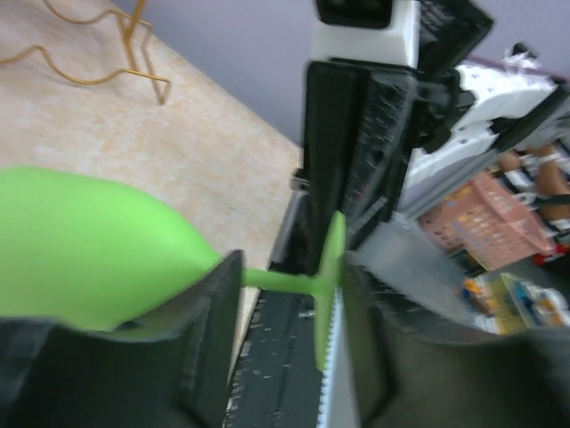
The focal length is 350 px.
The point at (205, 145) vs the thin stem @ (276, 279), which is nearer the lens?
The thin stem @ (276, 279)

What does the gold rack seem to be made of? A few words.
Metal wire

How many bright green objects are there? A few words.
One

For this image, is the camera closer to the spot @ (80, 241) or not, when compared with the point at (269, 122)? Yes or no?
Yes

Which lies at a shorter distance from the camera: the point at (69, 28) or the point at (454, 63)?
The point at (454, 63)

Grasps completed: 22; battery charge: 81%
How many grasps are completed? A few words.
22 grasps

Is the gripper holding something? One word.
Yes

